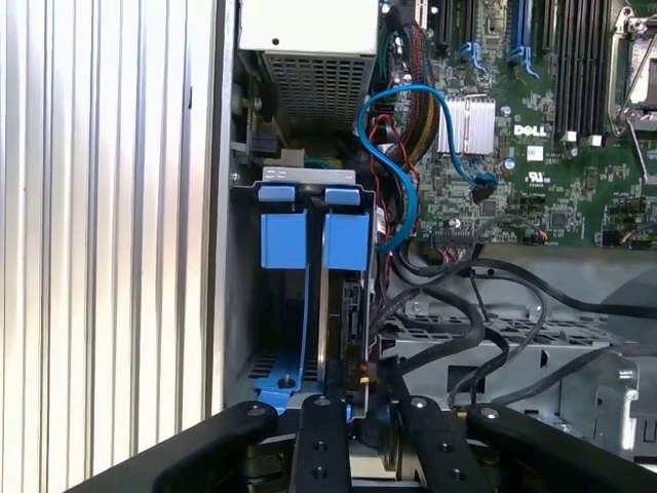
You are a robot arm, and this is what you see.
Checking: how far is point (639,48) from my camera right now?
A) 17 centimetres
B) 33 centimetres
B

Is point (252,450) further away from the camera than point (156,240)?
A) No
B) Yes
A

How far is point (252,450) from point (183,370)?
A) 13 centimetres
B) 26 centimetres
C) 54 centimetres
B

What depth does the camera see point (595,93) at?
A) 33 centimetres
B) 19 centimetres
A

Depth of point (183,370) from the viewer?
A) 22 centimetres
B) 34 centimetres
B

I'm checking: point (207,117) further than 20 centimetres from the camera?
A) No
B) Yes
B

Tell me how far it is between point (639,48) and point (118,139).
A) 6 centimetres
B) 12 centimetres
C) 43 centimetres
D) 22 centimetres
C

